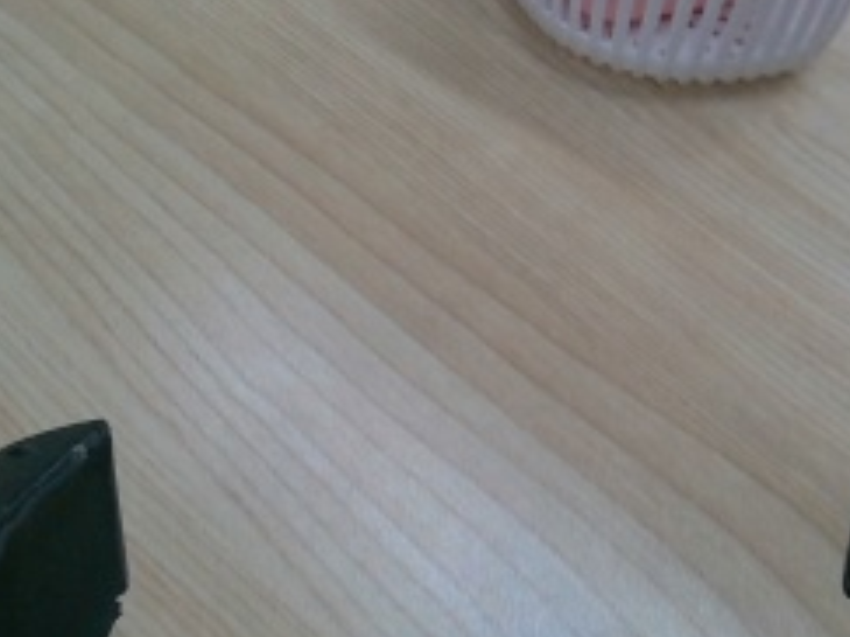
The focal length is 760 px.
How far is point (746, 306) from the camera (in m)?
0.178
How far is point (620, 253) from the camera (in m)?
0.187
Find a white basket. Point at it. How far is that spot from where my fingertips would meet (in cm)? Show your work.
Where the fingertips would meet: pixel (475, 446), depth ≈ 11.2 cm
White basket: pixel (666, 29), depth ≈ 20.0 cm
Ahead = object depth - fingertip depth = 20.0 - 11.2 = 8.8 cm
Right of the fingertips ≈ 5.8 cm
Down from the fingertips ≈ -10.5 cm
Distance = √(ahead² + right² + down²) = √(8.8² + 5.8² + (-10.5)²) = 14.9 cm
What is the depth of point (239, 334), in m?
0.177
